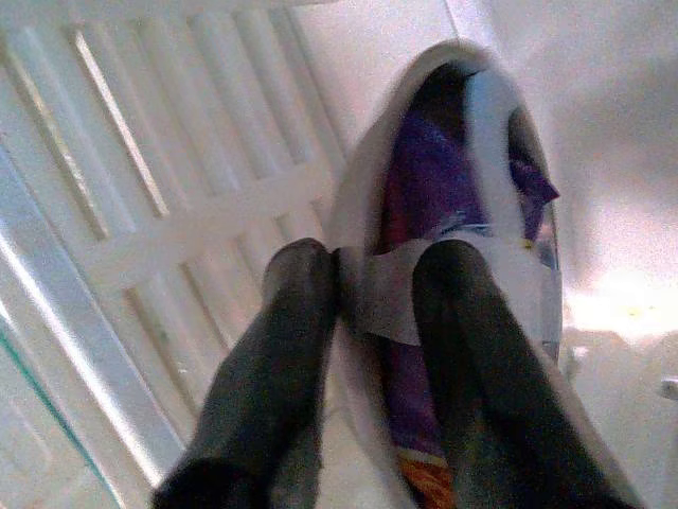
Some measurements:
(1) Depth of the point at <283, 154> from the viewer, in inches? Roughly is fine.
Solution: ~12 in
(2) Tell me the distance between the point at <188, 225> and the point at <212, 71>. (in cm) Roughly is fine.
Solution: ~10 cm
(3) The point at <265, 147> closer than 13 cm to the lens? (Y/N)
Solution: N
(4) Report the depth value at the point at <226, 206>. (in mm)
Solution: ~269 mm
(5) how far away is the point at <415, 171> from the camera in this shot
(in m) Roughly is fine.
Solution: ~0.11 m
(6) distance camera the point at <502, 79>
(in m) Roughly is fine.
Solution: ~0.14 m
